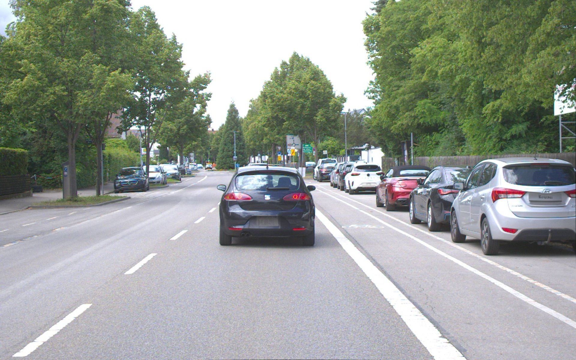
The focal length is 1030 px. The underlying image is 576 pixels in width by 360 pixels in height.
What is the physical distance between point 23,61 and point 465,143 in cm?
1986

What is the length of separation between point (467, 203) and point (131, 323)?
10.7 m

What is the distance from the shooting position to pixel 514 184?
16.5 meters

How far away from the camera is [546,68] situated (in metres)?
20.8

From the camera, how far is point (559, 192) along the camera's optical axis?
53.6 feet

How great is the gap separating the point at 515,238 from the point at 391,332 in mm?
7669

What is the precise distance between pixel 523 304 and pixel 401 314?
1606 mm

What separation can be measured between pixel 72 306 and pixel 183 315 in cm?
140

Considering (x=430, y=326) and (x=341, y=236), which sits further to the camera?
(x=341, y=236)

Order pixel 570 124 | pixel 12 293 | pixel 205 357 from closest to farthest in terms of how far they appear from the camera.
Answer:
pixel 205 357 < pixel 12 293 < pixel 570 124

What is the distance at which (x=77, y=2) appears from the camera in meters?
40.4

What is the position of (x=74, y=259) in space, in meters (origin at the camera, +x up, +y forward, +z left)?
(-1.32, 16.44, 3.39)

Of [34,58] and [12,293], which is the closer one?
[12,293]

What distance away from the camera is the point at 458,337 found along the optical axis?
9.02m

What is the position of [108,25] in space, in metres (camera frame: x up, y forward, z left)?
(5.76, 39.63, 6.83)

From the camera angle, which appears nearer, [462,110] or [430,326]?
[430,326]

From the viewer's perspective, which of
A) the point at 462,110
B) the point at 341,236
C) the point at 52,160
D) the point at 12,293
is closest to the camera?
the point at 12,293

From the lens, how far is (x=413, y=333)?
9.27 meters

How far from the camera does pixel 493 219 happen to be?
16817 millimetres

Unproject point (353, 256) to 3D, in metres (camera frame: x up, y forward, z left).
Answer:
(-1.28, 16.55, -1.09)

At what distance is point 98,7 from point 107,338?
34018mm

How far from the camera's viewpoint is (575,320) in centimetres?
1009

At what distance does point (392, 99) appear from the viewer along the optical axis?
6898 centimetres
